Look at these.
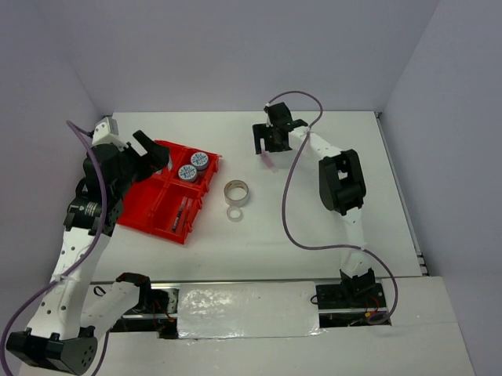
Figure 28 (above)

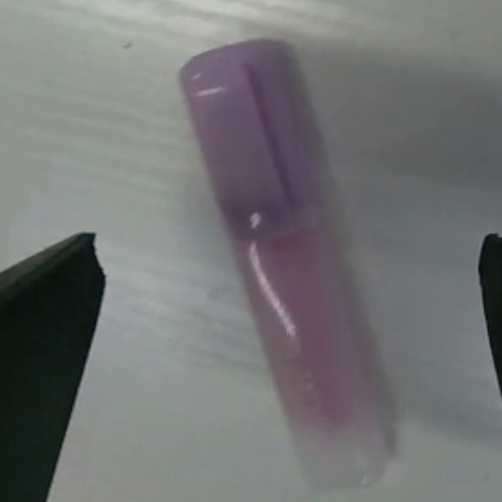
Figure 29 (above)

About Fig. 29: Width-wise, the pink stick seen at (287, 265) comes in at 26 mm.
